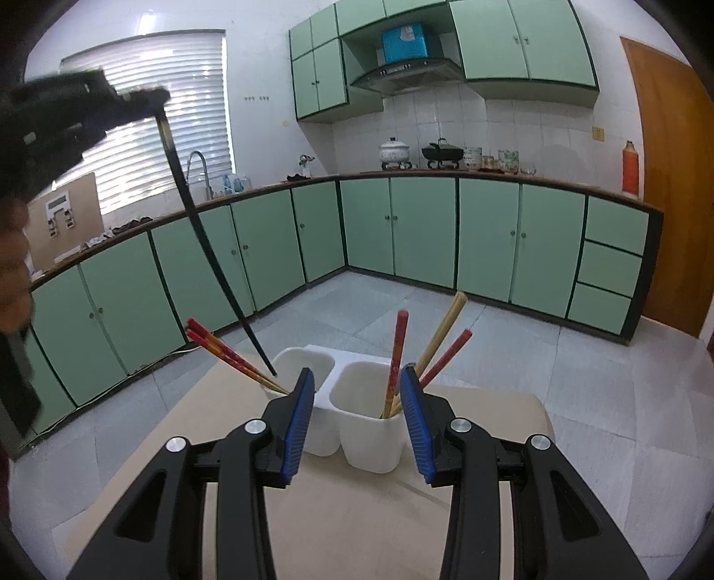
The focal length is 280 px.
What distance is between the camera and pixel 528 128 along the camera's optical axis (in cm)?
129.2

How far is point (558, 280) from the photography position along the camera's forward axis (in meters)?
1.176

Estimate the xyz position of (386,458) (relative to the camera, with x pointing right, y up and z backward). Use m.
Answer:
(0.031, -0.163, -0.255)

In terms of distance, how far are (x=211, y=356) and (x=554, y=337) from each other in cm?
187.9

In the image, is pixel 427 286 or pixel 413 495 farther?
pixel 427 286

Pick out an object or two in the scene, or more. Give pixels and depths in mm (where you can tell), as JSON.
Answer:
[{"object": "white holder", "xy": [366, 442], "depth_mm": 239}, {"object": "red patterned chopstick", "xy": [396, 357]}, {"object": "light beige counter", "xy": [357, 527], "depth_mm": 215}, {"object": "window blind", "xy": [188, 112]}, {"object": "grey tiled floor", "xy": [603, 402]}, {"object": "pale wooden chopstick", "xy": [440, 330], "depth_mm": 197}]

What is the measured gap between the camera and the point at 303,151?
7.263ft

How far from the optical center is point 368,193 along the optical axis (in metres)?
1.804

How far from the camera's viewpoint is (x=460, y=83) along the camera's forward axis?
4.671 ft

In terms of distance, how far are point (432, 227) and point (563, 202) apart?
82.2 centimetres

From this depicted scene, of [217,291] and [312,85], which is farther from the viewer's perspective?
[312,85]

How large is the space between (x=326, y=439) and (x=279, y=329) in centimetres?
133.1

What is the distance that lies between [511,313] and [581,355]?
0.516 metres

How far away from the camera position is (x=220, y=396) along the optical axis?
0.404 meters

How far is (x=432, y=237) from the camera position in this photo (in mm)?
1628

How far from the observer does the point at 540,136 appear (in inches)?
49.86

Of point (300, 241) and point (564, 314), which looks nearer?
point (564, 314)

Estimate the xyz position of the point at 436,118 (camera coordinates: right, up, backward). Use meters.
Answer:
(0.615, 1.444, -1.705)
